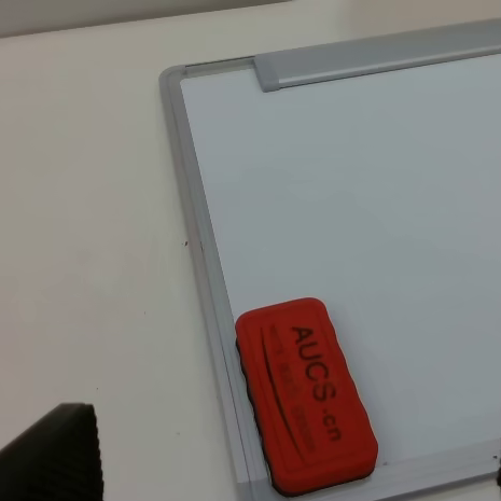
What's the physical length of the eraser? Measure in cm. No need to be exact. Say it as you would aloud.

eleven centimetres

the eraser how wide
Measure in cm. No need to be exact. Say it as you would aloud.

six centimetres

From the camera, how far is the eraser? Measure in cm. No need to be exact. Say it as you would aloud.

thirty-six centimetres

